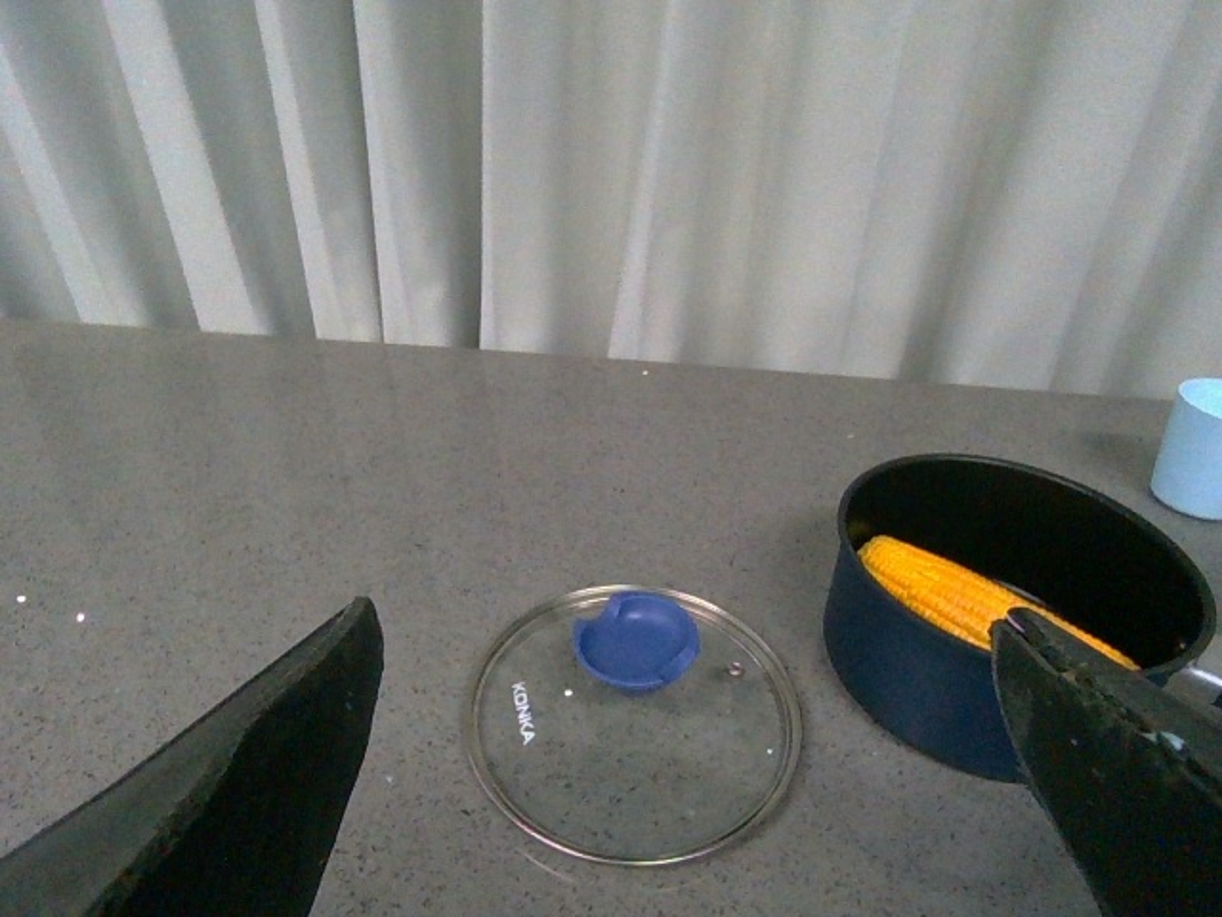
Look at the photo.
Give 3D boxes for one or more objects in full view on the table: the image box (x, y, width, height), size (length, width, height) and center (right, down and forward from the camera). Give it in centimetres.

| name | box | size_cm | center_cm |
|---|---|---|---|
| glass pot lid | [464, 586, 338, 279] | [16.4, 15.9, 5.6] | [1.3, 10.5, 37.4] |

